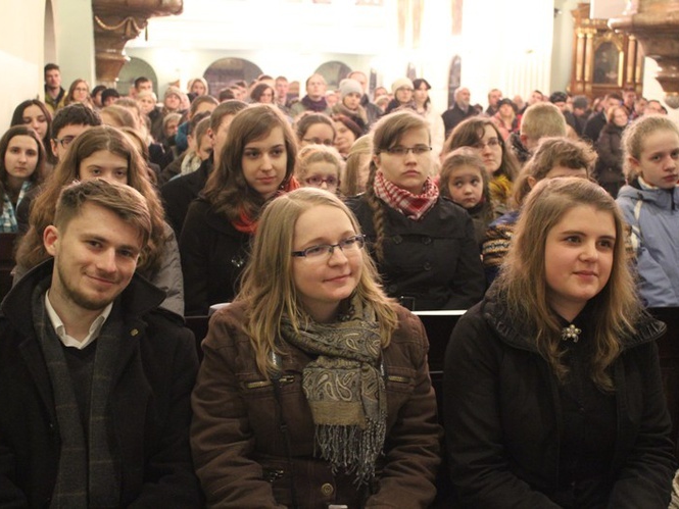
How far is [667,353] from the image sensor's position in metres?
3.58

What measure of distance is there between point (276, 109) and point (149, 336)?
1857 mm

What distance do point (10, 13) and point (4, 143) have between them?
176 centimetres

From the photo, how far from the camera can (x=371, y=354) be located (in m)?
2.83

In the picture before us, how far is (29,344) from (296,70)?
33.7m

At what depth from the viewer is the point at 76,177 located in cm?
401

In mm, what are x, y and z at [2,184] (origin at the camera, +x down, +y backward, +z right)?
(-421, -5683, -2015)

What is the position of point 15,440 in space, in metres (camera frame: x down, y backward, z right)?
(0.53, -2.70, -0.92)

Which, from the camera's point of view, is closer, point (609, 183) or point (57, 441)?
point (57, 441)

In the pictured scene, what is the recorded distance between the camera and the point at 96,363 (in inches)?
109

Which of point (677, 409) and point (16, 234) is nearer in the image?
point (677, 409)

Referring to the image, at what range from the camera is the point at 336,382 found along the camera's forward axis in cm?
278

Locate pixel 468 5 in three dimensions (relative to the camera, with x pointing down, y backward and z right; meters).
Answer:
(-6.70, -25.35, 3.46)

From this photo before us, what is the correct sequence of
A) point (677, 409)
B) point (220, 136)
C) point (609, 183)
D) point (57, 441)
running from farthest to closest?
point (609, 183) → point (220, 136) → point (677, 409) → point (57, 441)

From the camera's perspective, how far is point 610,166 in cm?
1149

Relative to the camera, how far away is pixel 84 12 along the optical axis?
12.6m

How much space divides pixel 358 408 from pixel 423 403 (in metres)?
0.27

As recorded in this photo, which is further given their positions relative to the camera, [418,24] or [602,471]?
[418,24]

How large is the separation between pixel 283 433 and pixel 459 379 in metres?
0.58

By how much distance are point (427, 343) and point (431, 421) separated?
10.1 inches

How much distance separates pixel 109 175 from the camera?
398 centimetres

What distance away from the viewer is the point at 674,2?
8.89 meters

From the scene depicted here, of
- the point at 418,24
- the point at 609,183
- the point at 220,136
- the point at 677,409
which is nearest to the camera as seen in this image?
the point at 677,409
